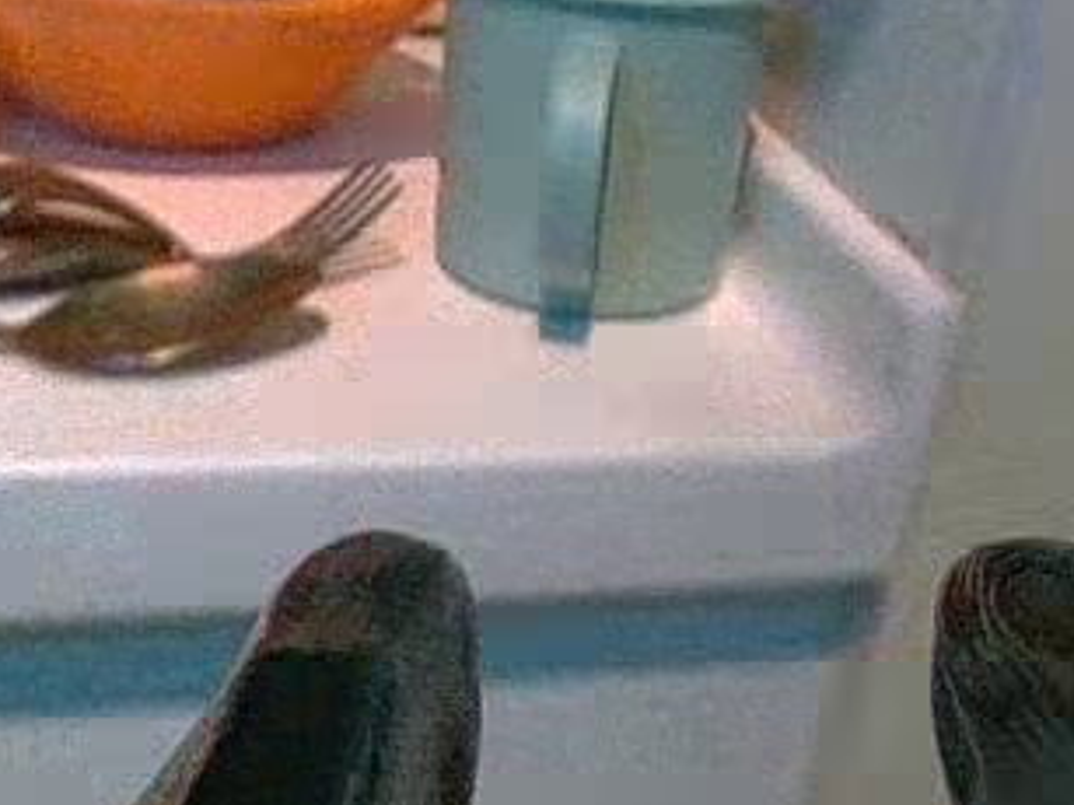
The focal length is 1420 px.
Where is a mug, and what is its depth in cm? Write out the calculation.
Location: (606, 54)
Edges: (444, 123), (748, 143)
Apparent size = √((748 − 444)² + (143 − 123)²) = 305 px
Physical size ≈ 7.4 cm
Depth = focal length × physical size / apparent size = 1420 × 7.4 / 305 = 34.5 cm
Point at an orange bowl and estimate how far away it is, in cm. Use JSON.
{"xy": [141, 64], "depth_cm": 38.4}
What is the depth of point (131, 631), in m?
0.295
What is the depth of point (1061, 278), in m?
0.298
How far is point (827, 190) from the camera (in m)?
0.352
